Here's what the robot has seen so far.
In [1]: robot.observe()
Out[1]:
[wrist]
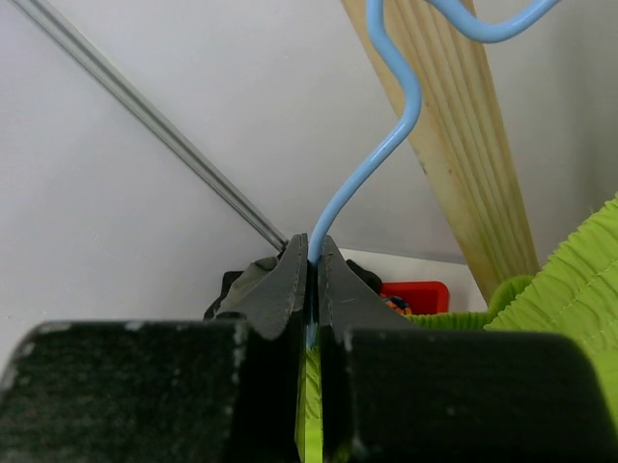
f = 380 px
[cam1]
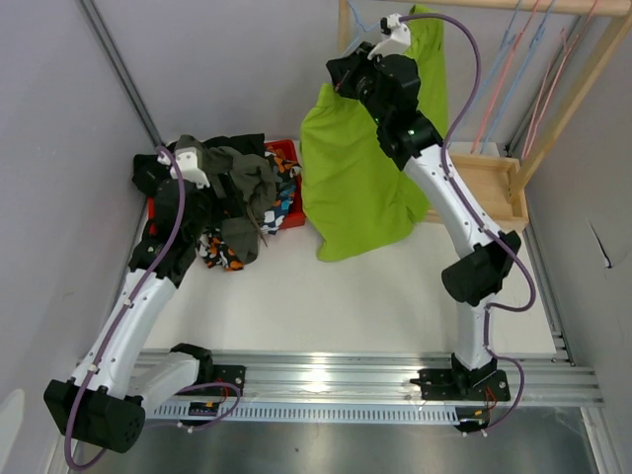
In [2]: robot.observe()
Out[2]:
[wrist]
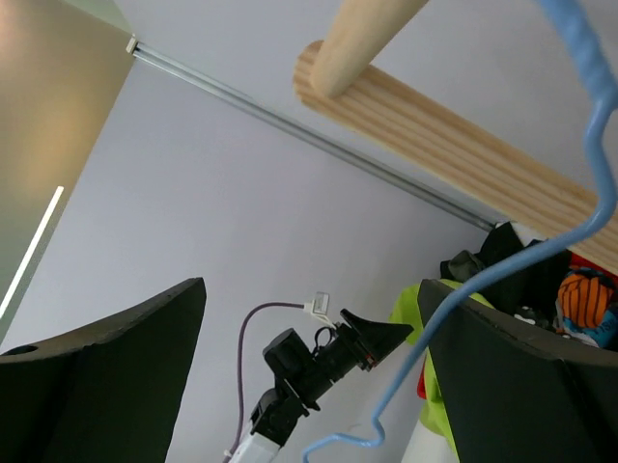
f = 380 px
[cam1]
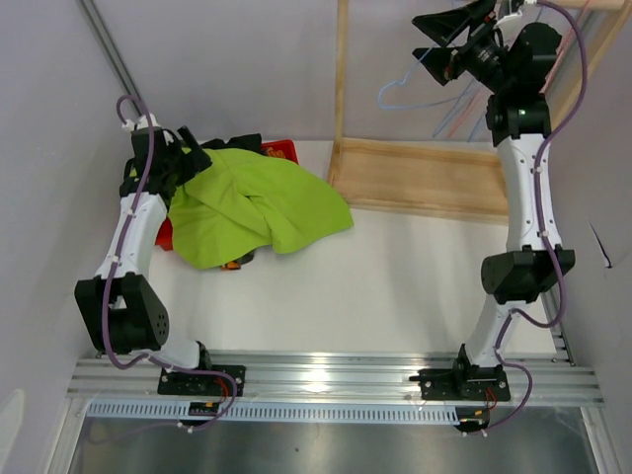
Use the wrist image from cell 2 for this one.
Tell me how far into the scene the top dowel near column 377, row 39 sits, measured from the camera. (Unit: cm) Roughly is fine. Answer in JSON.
{"answer_cm": 17}
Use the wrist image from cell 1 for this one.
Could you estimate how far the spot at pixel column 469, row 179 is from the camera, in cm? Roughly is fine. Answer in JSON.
{"answer_cm": 17}
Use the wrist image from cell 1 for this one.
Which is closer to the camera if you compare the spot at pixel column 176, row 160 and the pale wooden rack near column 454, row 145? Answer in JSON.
{"answer": "pale wooden rack near column 454, row 145"}
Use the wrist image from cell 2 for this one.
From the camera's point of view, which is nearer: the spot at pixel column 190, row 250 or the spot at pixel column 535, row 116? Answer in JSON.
{"answer": "spot at pixel column 535, row 116"}
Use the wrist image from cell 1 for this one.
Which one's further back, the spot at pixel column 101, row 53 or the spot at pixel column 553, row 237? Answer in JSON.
{"answer": "spot at pixel column 101, row 53"}
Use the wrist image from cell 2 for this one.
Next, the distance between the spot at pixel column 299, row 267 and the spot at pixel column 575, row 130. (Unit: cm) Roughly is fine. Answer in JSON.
{"answer_cm": 59}
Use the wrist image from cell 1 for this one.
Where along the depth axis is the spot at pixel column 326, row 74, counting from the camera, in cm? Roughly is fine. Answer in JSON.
{"answer_cm": 39}
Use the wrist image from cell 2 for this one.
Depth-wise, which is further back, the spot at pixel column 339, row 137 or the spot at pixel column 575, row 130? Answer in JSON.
{"answer": "spot at pixel column 339, row 137"}
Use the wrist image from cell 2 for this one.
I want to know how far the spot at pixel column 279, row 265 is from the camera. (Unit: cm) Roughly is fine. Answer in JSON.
{"answer_cm": 87}
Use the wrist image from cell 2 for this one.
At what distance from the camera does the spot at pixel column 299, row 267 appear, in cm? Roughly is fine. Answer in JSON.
{"answer_cm": 88}
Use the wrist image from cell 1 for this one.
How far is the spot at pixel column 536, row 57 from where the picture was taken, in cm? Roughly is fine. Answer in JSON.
{"answer_cm": 28}
